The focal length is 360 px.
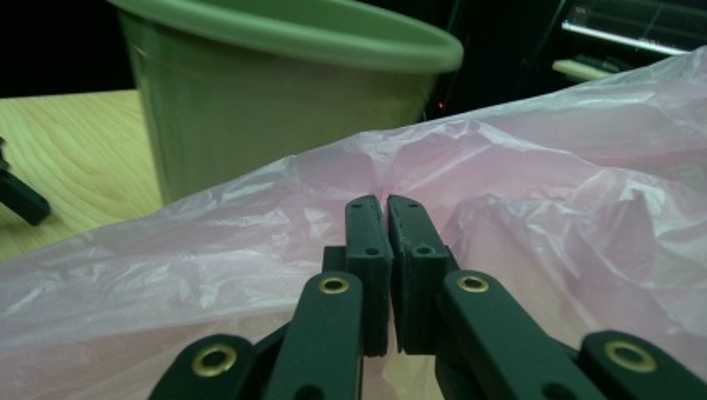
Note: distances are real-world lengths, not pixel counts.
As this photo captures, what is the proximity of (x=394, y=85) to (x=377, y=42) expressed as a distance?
2.7 centimetres

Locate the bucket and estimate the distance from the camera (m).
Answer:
[275, 92], 0.176 m

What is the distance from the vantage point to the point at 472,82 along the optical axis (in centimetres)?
187.6

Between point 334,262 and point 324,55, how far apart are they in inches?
4.10

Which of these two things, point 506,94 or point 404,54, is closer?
point 404,54

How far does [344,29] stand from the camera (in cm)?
32.7

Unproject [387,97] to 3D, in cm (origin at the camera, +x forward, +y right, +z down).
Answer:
(18.9, 1.9, -5.4)

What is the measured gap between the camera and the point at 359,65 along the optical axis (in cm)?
16.4

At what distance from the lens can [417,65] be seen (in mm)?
177

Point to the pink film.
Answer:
(532, 192)

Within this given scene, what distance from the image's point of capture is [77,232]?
11.56 inches

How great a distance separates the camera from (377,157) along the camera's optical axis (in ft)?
0.525

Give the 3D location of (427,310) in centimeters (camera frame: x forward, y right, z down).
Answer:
(7.9, 1.7, 2.4)

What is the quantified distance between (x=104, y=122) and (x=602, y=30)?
183.1cm

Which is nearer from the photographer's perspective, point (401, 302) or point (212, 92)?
point (401, 302)

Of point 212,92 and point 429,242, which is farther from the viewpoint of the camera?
point 212,92

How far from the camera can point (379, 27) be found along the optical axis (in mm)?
314

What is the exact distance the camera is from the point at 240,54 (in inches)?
6.39

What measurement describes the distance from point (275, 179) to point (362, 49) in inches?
2.71
